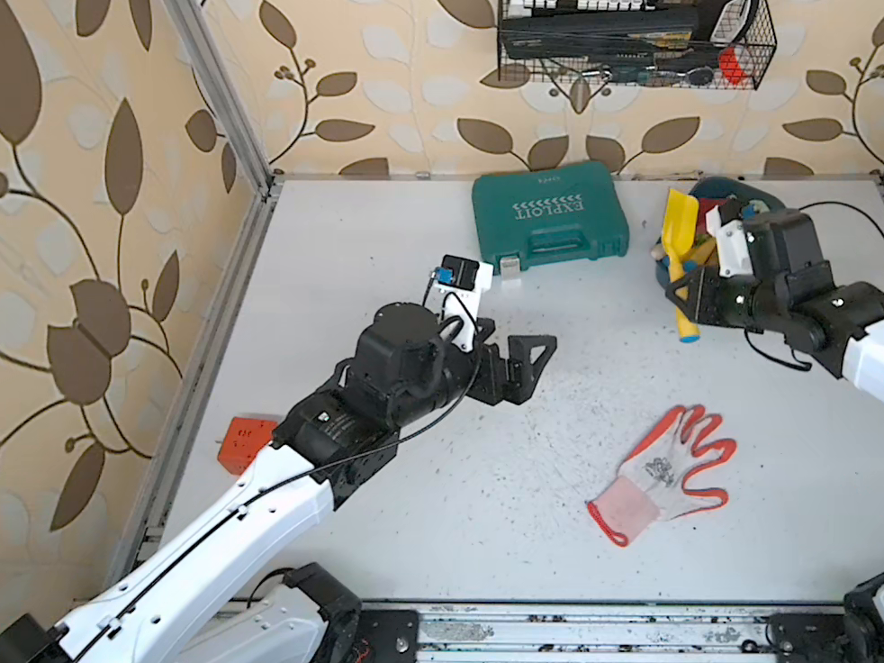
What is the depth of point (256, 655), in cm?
56.2
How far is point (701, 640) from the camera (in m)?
0.765
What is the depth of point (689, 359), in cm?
100.0
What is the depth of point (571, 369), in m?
0.982
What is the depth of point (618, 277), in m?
1.086
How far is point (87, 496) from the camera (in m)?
0.816
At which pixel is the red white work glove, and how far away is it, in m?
(649, 482), 0.866 m
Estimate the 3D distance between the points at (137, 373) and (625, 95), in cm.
85.0
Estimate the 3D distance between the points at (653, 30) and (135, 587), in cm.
76.0
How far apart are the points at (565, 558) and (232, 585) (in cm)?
45.8
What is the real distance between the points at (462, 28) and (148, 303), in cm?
60.6
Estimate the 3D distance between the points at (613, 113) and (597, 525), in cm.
66.5
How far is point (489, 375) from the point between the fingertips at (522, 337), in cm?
11.0
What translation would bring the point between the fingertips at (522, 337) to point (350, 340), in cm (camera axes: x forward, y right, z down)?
-19.6, -14.0, -2.5
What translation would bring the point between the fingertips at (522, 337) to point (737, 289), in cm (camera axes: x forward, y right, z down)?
-3.8, 23.3, -5.7
